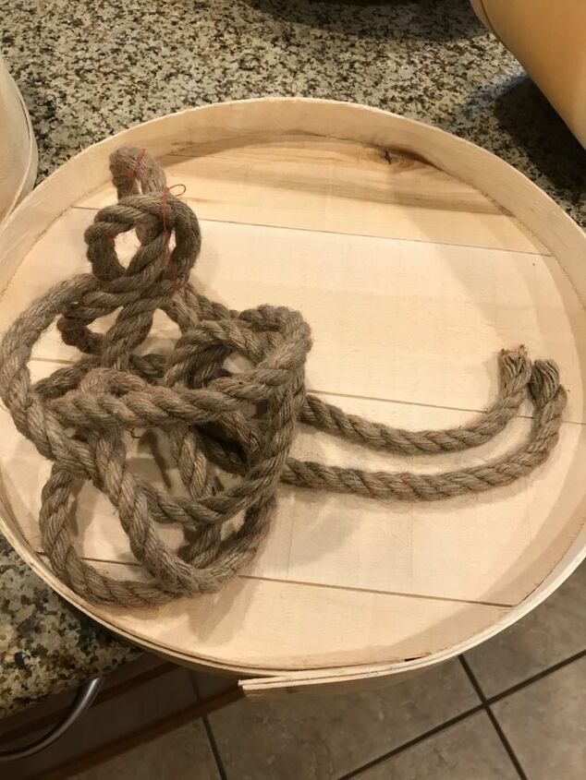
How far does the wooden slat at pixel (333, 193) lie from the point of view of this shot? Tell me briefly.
Somewhere near 30.4in.
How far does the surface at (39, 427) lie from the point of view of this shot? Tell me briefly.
Somewhere near 22.9in.
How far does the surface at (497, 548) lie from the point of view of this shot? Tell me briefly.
Somewhere near 25.9in.
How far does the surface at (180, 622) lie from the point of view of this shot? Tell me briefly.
Somewhere near 24.6in.
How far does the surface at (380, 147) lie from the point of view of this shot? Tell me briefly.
Somewhere near 31.1in.
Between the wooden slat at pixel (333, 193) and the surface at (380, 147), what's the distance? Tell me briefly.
approx 2.2in
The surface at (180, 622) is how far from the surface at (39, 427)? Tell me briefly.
I get 5.8in.
